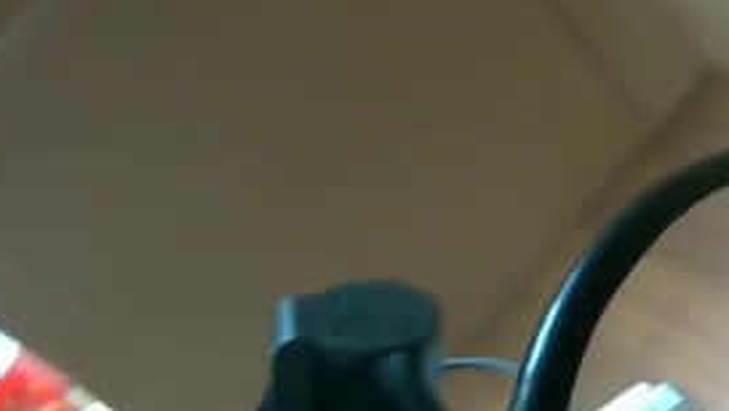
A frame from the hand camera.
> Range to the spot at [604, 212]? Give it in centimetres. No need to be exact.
103 centimetres
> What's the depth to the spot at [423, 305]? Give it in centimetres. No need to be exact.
36 centimetres
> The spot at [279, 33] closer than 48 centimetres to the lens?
no
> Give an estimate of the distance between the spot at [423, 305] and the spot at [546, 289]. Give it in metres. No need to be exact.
0.69 metres
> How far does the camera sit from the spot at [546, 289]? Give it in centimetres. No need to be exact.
102 centimetres
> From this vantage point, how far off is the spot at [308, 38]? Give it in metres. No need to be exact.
0.97 metres
